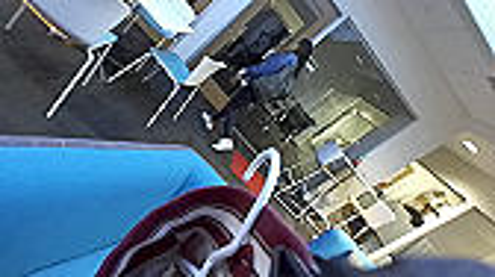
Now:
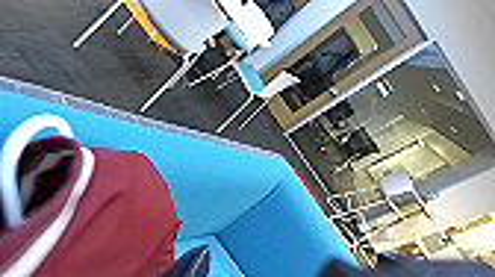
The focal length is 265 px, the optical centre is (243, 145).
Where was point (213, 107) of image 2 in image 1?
[141, 100]
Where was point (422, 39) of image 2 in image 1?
[338, 15]
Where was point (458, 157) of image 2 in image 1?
[381, 120]
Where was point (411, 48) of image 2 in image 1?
[328, 24]
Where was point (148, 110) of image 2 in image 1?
[57, 114]
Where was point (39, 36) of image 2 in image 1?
out of view
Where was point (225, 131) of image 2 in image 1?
[154, 125]
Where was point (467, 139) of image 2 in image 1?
[387, 104]
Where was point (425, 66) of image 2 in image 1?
[344, 40]
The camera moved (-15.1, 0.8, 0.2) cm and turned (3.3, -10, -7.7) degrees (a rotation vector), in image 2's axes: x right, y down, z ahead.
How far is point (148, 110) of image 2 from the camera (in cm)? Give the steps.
Match in image 1: (57, 114)
Lens distortion: small
Corrected for the turn = (57, 114) rotated by (-3.3, 10, 7.7) degrees = (124, 112)
Parallax in x = 124 - 148 = -24 px
Pixels from centre = 124 - 243 = -119 px
Depth = (focal length * move right - pixels from centre * move ahead) / parallax = (265 * (-15.1) - (-119) * 0.2) / (-24) = (-4001.5 - (-23.8)) / (-24) = -3977.7 / (-24) = 165.7 cm
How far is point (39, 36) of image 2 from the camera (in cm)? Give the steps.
Match in image 1: out of view, so can't triangulate
Depth by eye ≈ 132.8 cm
